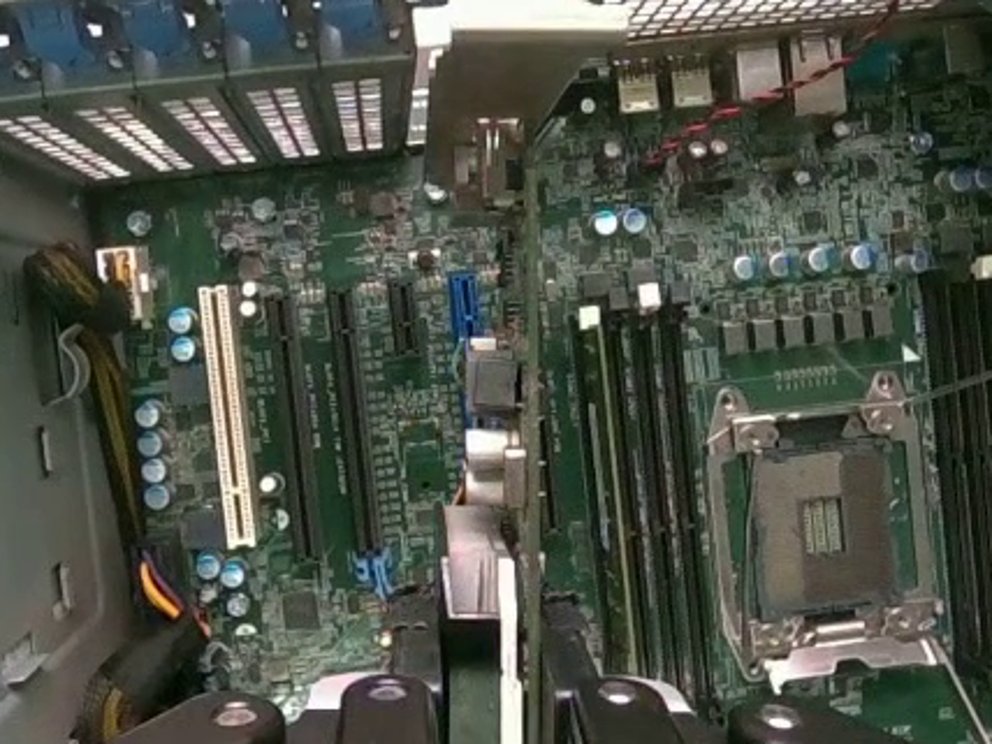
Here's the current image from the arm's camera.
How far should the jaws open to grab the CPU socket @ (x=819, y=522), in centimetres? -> 7.7 cm
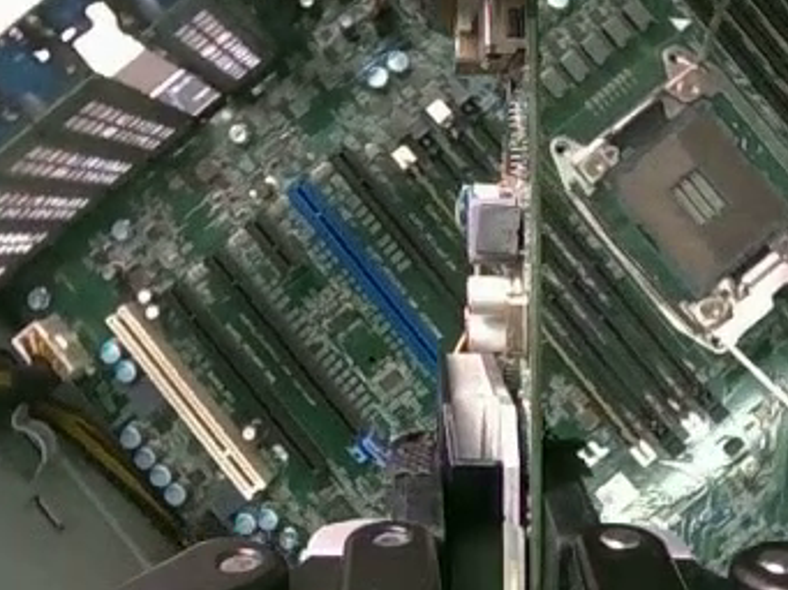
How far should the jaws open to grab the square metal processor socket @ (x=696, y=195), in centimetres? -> 4.7 cm
